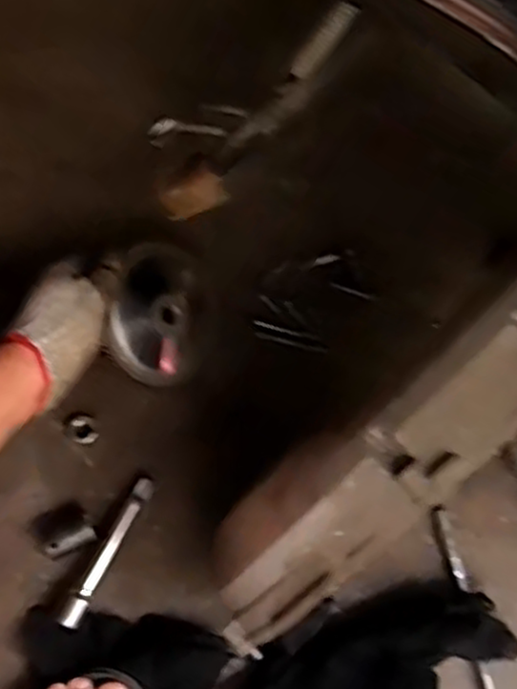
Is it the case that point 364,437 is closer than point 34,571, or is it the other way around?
point 364,437

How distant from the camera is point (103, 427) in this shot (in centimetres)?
60.2

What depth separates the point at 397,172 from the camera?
650 mm

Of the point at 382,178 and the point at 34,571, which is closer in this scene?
the point at 34,571

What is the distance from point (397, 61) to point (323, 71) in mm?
195

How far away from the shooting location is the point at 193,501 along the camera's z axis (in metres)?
0.61

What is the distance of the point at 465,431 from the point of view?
1.290 ft

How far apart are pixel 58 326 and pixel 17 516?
19.3 cm

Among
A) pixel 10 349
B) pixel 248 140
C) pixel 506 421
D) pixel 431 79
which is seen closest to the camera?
pixel 506 421

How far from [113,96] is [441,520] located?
479mm

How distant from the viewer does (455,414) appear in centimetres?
39.6

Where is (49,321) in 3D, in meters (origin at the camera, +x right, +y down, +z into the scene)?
(-0.136, -0.014, 0.478)

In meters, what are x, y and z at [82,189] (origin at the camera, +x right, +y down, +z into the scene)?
(-0.162, -0.140, 0.688)

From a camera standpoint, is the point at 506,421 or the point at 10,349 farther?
the point at 10,349

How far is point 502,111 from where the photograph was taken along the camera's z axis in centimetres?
62.5

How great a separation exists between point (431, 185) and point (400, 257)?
63 millimetres

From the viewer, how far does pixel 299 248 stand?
0.66 m

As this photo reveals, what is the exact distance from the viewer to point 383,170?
65.2cm

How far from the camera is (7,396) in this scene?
0.44 meters

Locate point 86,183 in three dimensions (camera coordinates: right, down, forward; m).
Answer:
(-0.158, -0.145, 0.688)

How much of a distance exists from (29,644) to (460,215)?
489mm

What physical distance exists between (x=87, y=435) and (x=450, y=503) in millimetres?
298

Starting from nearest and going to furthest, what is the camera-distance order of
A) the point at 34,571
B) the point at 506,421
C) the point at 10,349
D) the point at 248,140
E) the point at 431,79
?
1. the point at 506,421
2. the point at 10,349
3. the point at 248,140
4. the point at 34,571
5. the point at 431,79
